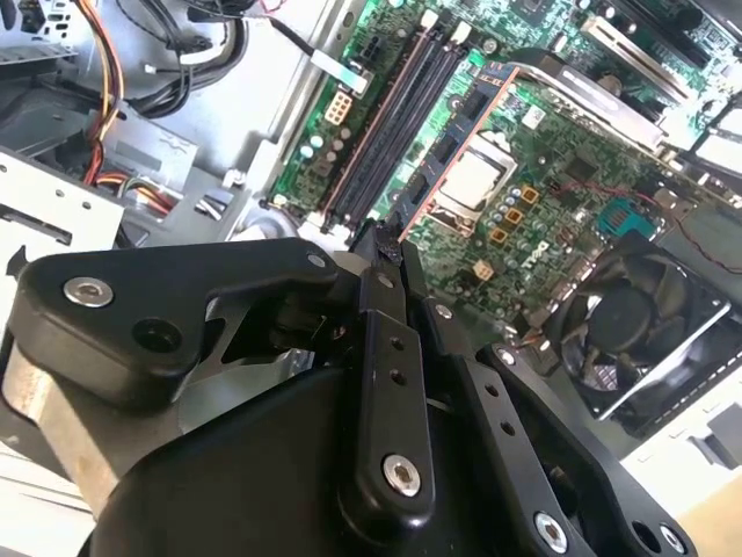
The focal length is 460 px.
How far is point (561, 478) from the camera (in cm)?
9.2
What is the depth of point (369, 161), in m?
0.314
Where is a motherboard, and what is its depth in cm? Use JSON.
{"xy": [537, 185], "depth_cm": 33.4}
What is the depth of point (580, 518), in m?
0.084
